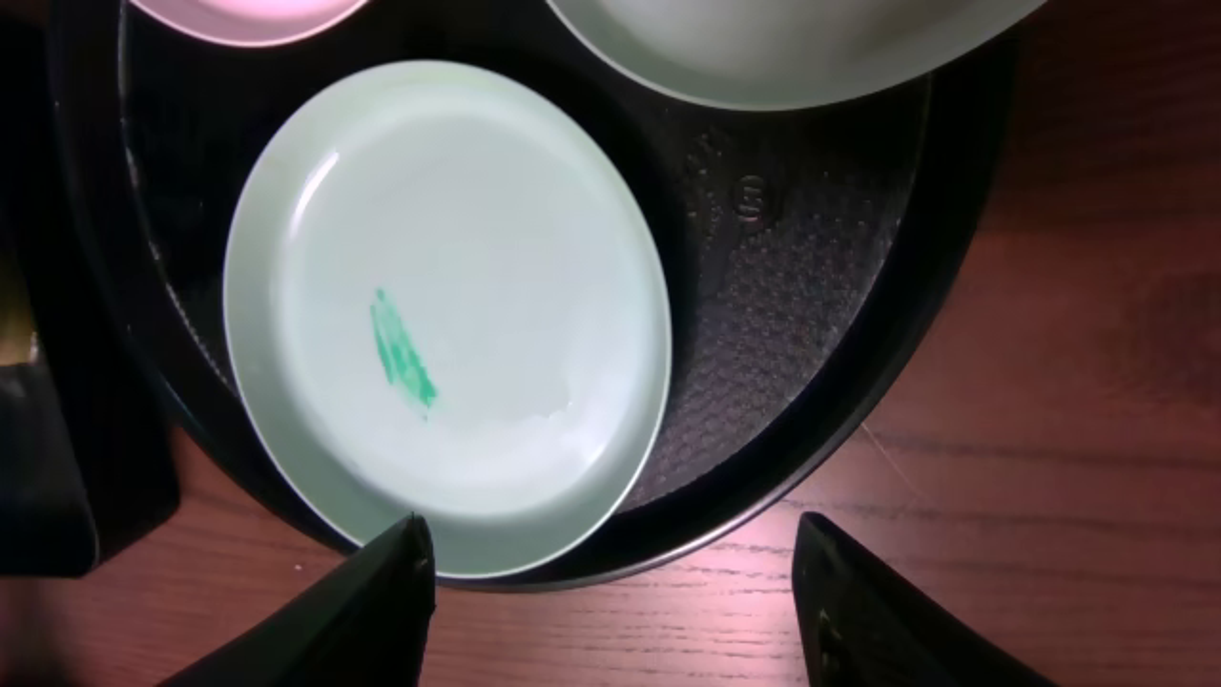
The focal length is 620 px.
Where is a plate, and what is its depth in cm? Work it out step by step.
Location: (447, 306)
Edges: (331, 86), (563, 550)
Size in pixels = √((563 − 331)² + (550 − 86)²) = 519 px
Physical size ≈ 18.8 cm
Distance = focal length × physical size ÷ size in pixels = 620 × 18.8 ÷ 519 = 22.5 cm
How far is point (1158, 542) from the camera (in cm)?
17.9
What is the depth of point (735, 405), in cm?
21.0
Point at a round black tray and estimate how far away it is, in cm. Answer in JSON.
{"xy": [811, 207], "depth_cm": 19.0}
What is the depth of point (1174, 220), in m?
0.164
